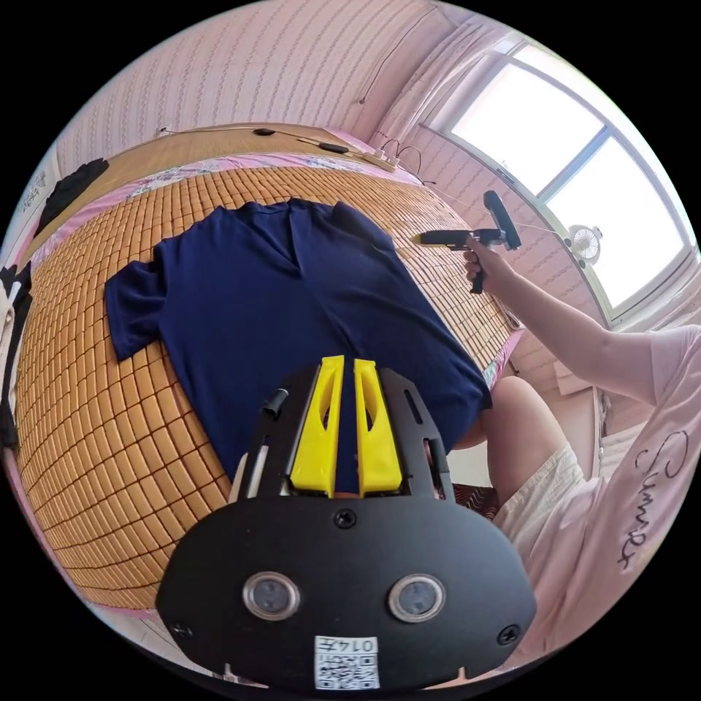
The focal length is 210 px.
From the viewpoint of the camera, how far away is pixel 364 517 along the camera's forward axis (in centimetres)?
4.6

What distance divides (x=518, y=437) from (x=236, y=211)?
87.6cm

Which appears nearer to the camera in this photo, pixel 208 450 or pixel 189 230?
pixel 208 450

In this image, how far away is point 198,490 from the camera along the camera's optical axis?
0.600 ft

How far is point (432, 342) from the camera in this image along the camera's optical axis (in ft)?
1.352

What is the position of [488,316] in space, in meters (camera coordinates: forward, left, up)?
(0.583, -0.443, 0.133)

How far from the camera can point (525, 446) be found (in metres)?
0.365

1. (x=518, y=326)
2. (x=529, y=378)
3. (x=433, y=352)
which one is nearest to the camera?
(x=433, y=352)

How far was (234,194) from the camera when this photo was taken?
15.70 inches

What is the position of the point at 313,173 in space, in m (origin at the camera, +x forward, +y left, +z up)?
(0.576, 0.148, 0.684)

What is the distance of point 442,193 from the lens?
1.410 metres

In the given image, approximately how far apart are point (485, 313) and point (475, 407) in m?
0.343

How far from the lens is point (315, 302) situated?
0.358 m

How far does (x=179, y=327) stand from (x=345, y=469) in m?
0.325

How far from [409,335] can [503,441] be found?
37.1 centimetres

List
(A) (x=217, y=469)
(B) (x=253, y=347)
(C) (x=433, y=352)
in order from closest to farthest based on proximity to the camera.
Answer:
(A) (x=217, y=469), (B) (x=253, y=347), (C) (x=433, y=352)

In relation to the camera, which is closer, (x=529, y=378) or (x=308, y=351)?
(x=308, y=351)

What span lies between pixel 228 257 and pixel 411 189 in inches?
40.81

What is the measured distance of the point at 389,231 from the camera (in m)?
0.559

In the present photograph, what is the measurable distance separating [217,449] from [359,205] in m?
0.733

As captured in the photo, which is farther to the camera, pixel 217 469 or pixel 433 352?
pixel 433 352

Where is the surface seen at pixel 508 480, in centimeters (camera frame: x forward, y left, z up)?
(35.5, -36.9, -29.1)

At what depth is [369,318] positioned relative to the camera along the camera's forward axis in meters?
0.380
